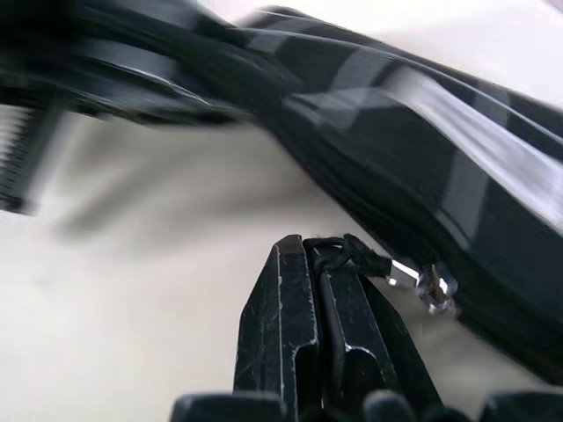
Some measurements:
Q1. Tell me by how much the spot at pixel column 342, row 184 is farther from the camera than the spot at pixel column 355, row 294.
A1. 0.028 m

Q2. Calculate the distance from the metal slider @ column 423, row 282 to the spot at pixel column 325, row 280.
A2. 0.026 m

Q3. For the metal slider @ column 423, row 282 and the spot at pixel column 91, row 211, whose distance to the camera is larger?
A3. The spot at pixel column 91, row 211

Q4. Note to self: check how much farther the spot at pixel column 91, row 207 is from the camera than the spot at pixel column 165, row 33.
A4. 0.051 m

Q5. Which is the more distant of the spot at pixel column 51, row 135 and the spot at pixel column 325, row 280?
A5. The spot at pixel column 51, row 135

Q6. Can you measure the spot at pixel column 342, row 184 to the spot at pixel column 51, row 135?
A6. 0.092 m

Q7. need distance the spot at pixel column 91, row 207 to the spot at pixel column 355, row 294
A7. 0.114 m

